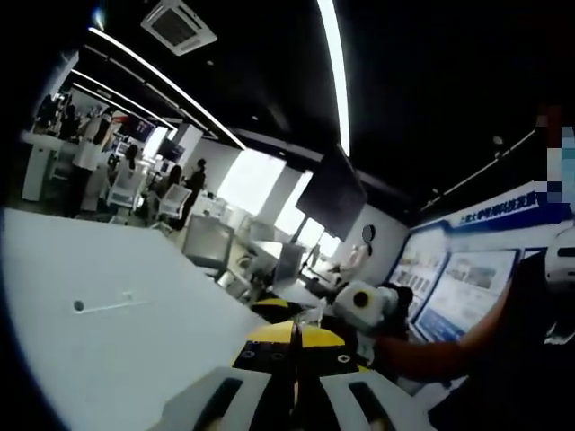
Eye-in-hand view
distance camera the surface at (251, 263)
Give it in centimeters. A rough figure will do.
Close to 231 cm.
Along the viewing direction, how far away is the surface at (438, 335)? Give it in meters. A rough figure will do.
Around 1.19 m.
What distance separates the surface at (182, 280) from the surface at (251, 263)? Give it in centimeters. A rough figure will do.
They're about 160 cm apart.
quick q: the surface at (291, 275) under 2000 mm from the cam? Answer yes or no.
yes
